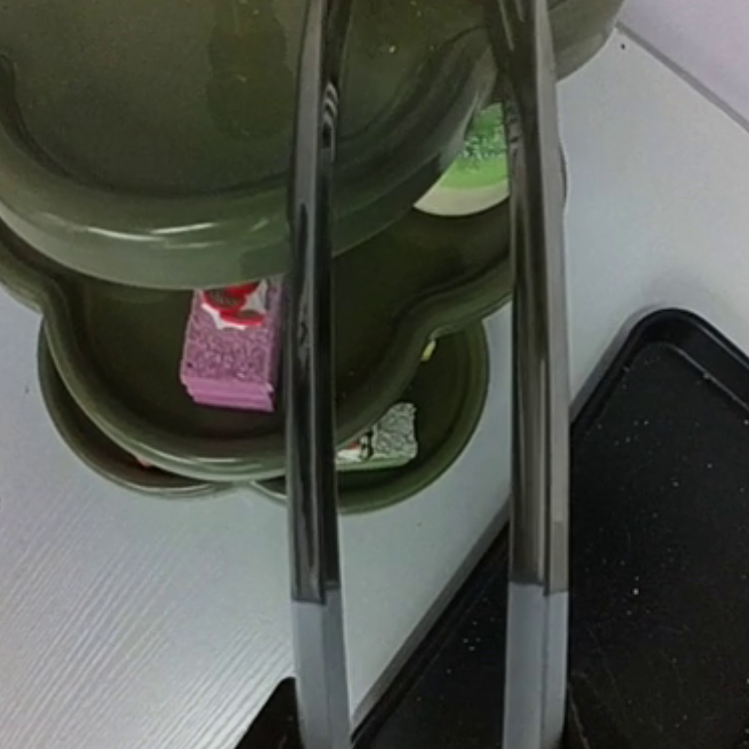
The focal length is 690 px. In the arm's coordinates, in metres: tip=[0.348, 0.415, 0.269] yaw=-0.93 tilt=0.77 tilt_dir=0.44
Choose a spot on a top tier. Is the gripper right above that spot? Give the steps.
Top tier: pixel (113, 57)
Where the gripper would land: (342, 604)
Error right in the image ≈ -0.069 m
Error up in the image ≈ 0.128 m
Image right, in the arm's axes = (cos(yaw), sin(yaw)) = (cos(-0.93), sin(-0.93)) = (0.598, -0.802)
Image up, in the arm's axes = (-sin(yaw), cos(yaw)) = (0.802, 0.598)
Move = error right × image right + error up × image up = -0.069 × (0.598, -0.802) + 0.128 × (0.802, 0.598) = (0.061, 0.132) m
Goal = tip + move = (0.348, 0.415) + (0.061, 0.132) = (0.409, 0.547) m
Distance to move = √(0.061² + 0.132²) = 0.145 m
Lined up (within 0.02 m)? 0.145 ≥ 0.02, so no
